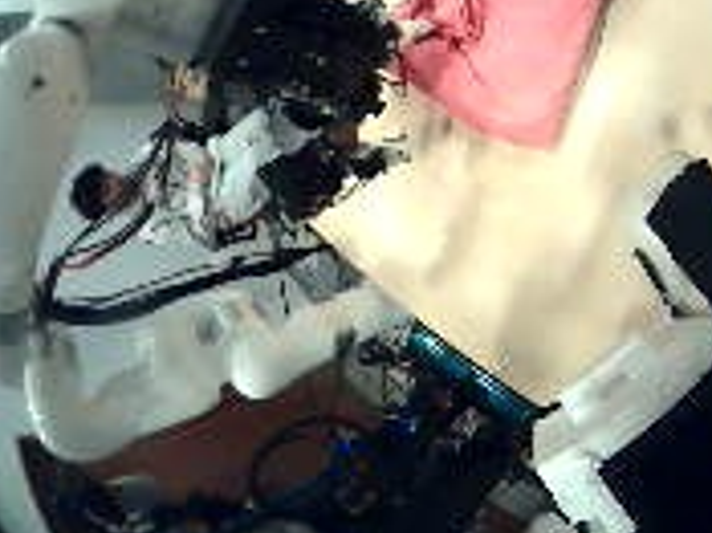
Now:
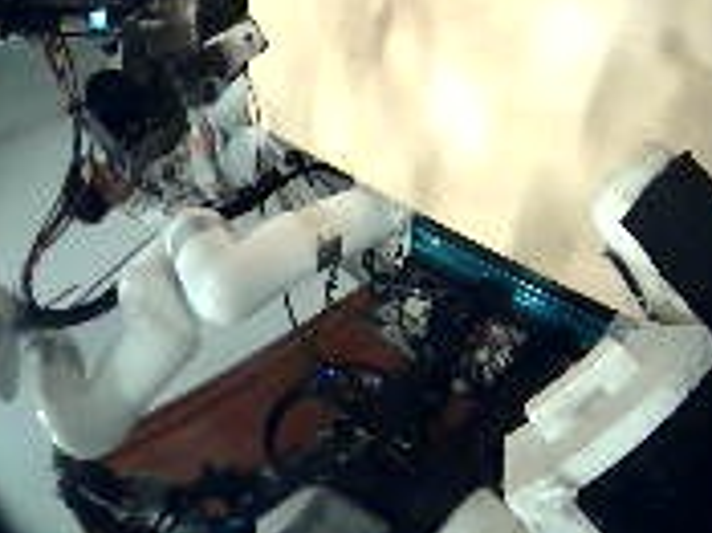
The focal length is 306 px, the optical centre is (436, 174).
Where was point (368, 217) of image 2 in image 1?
[377, 314]
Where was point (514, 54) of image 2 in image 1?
[524, 237]
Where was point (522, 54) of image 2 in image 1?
[530, 239]
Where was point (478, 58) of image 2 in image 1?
[494, 230]
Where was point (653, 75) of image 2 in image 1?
[623, 280]
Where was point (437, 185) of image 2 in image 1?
[443, 308]
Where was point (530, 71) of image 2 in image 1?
[534, 253]
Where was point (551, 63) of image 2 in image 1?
[550, 252]
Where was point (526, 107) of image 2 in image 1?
[525, 277]
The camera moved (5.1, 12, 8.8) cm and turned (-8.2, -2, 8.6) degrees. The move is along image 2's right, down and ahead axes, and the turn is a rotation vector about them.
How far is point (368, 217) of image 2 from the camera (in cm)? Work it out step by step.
Match in image 1: (377, 314)
Lens distortion: too large to triangulate
Estimated depth: about 44.0 cm
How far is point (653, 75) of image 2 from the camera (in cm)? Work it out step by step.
Match in image 1: (623, 280)
Lens distortion: too large to triangulate
Estimated depth: about 20.6 cm
